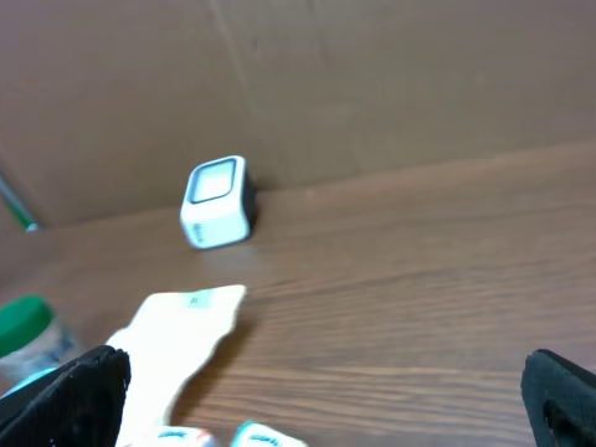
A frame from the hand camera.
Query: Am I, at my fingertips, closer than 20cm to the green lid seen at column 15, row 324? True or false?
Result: False
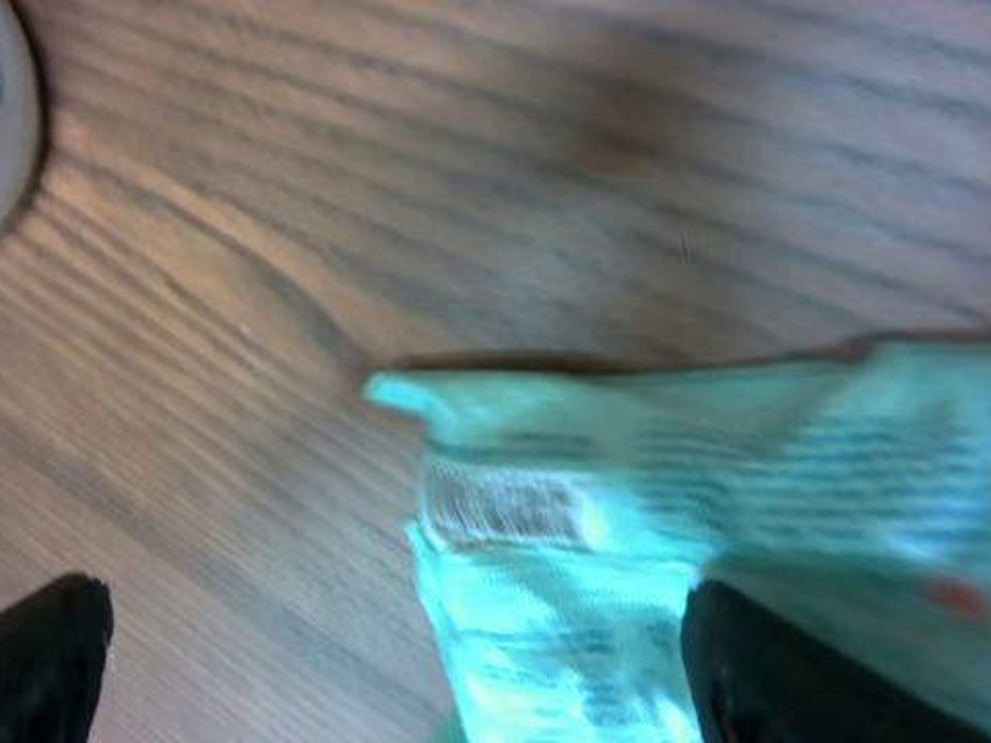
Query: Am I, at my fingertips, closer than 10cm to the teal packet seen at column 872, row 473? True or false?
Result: True
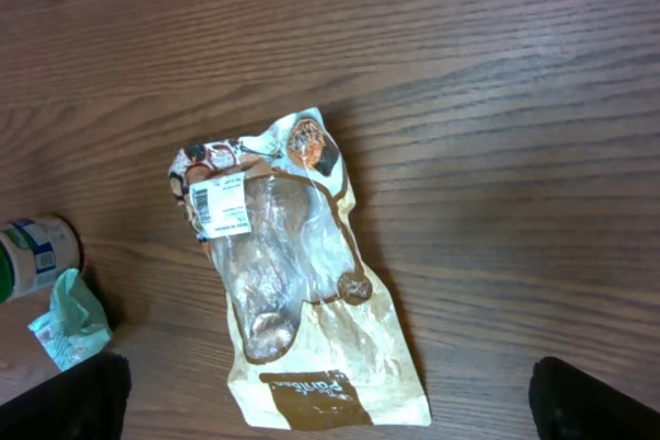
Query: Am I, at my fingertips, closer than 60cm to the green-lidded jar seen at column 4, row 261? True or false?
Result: True
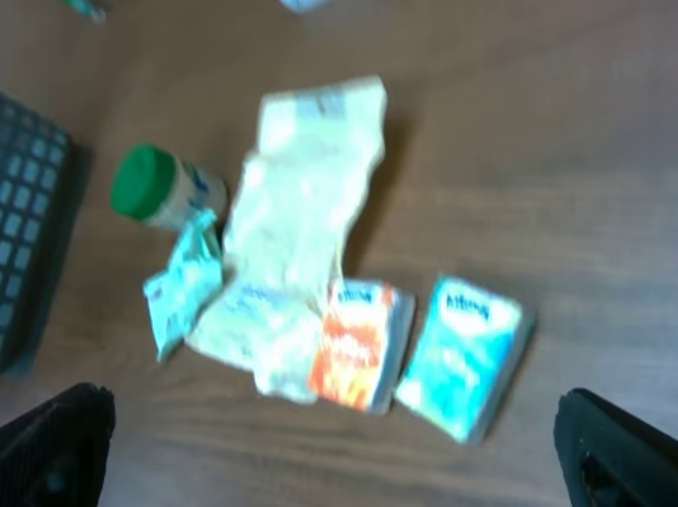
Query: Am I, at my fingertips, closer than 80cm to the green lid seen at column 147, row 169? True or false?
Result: True
